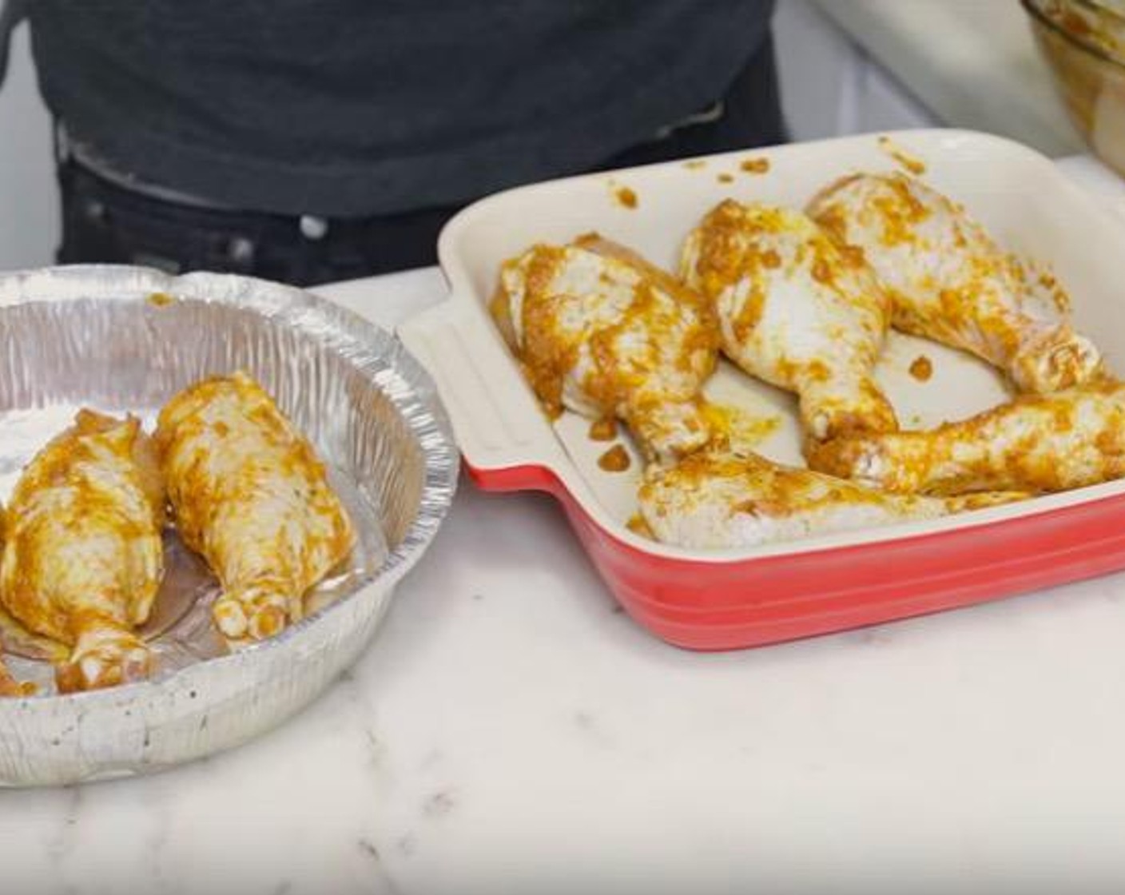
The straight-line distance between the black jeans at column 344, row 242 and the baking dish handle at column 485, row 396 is 341 mm.
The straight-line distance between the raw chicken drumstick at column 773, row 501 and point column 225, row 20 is 430 mm.
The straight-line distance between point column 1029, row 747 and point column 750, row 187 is 314 mm.
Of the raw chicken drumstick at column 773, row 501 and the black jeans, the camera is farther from the black jeans.
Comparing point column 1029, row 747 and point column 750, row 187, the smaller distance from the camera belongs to point column 1029, row 747.
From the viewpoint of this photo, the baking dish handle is 1003 mm away.
